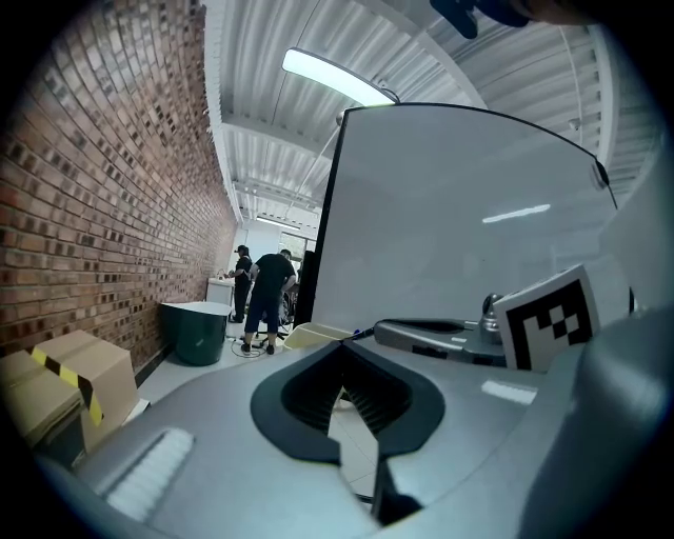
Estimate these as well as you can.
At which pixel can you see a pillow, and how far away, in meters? I can't answer that: there isn't a pillow in the photo.
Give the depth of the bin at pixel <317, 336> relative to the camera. 0.29 meters
